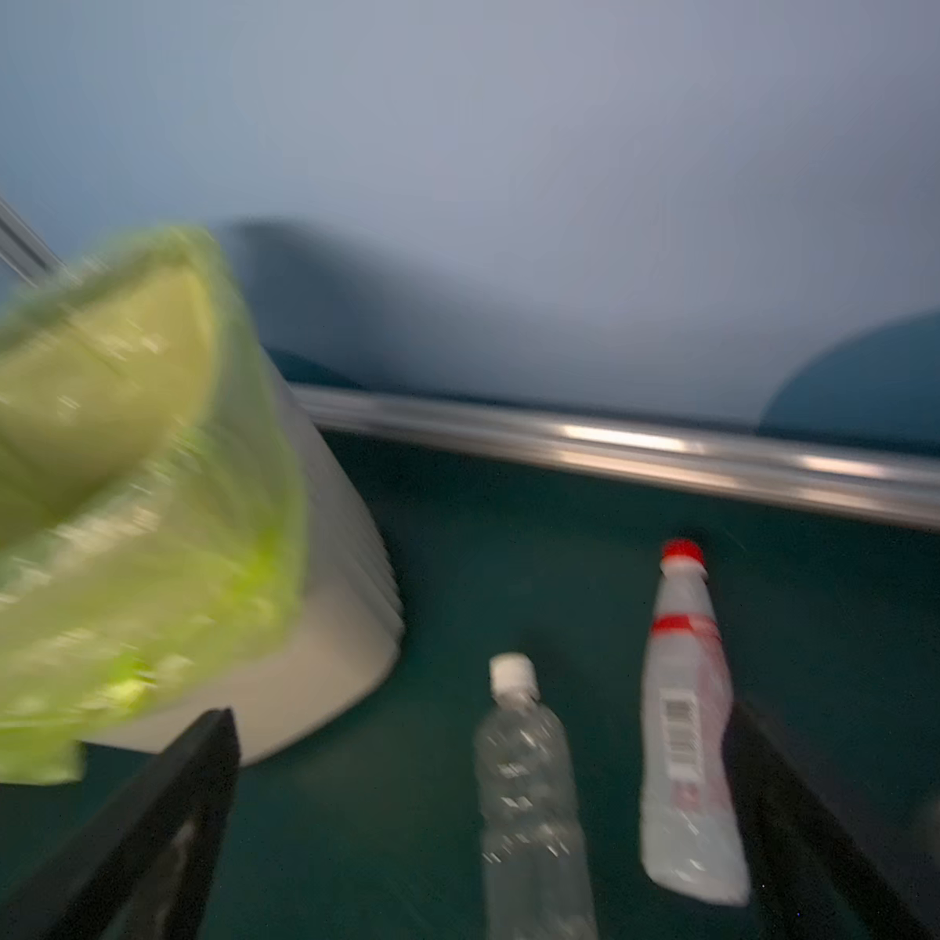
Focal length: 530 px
offset to the bottle at <539, 898>, gripper frame ... right: 5 cm, down: 27 cm and forward: 9 cm
